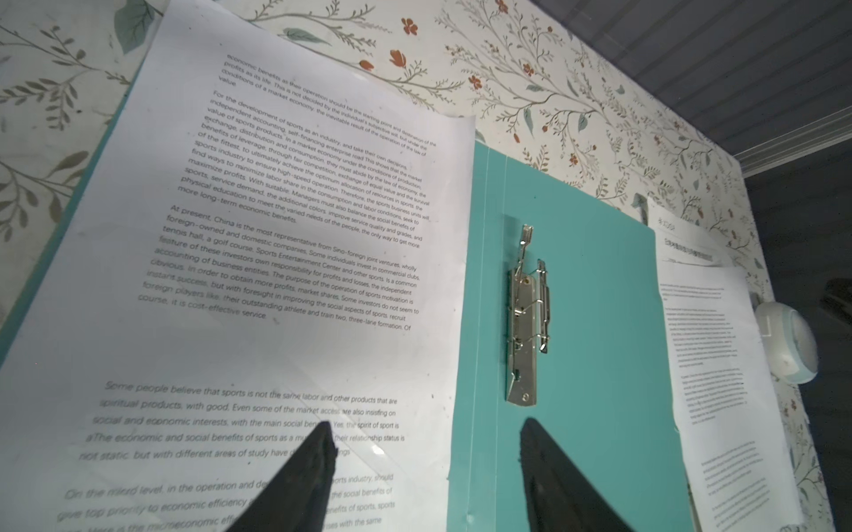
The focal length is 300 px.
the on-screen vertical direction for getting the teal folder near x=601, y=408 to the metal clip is up
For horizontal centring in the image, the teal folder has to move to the left.
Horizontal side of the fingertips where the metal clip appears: right
